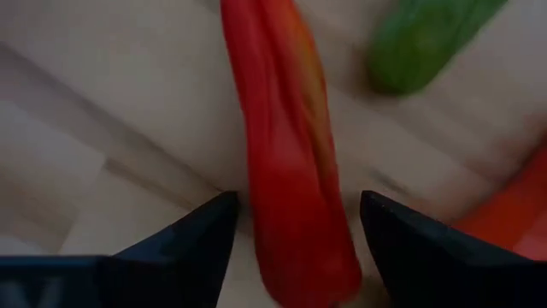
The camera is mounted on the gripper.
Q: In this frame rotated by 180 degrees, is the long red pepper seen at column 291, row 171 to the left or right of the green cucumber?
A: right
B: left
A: A
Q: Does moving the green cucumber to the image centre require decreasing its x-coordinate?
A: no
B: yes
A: B
